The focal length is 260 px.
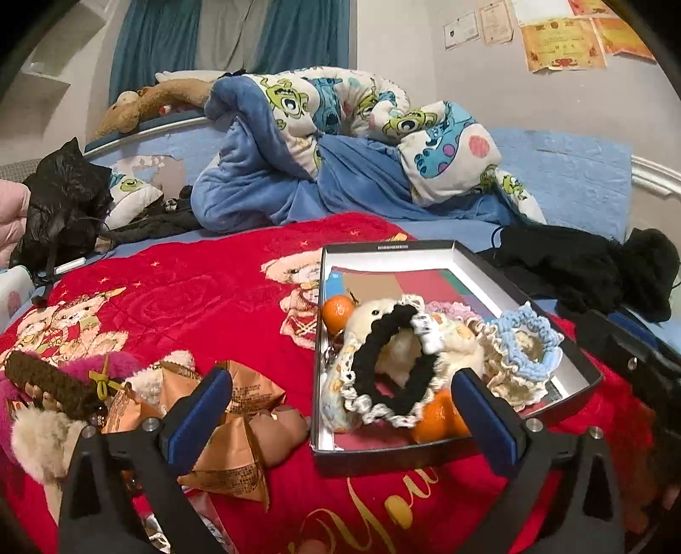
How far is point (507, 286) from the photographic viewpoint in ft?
0.831

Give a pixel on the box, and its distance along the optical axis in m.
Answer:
[460,273], 0.348 m

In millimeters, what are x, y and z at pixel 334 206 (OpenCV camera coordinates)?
(-20, -246, 726)

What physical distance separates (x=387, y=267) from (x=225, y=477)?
0.322 m

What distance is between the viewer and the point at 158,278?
1.290 feet

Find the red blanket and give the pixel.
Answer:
(192, 298)

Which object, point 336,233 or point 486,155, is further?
point 486,155

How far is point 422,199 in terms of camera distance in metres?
0.773

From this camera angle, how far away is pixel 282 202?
0.720m

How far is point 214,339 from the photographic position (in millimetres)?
245

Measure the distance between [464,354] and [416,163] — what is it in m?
0.756

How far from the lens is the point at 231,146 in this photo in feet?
2.112

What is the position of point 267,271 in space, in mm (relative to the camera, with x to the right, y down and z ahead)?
(-117, -31, 400)

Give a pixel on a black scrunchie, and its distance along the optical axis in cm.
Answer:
(396, 371), 15.6 cm

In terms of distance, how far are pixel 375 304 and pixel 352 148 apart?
0.751 m

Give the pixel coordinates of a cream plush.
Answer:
[375,315]

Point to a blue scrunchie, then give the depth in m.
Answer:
(528, 337), 0.156 m

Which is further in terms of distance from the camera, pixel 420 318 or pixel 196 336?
pixel 196 336

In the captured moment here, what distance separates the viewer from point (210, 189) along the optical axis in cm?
65.3

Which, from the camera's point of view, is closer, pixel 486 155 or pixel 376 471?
pixel 376 471

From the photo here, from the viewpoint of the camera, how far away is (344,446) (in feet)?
0.446

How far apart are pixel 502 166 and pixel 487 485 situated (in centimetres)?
109.1
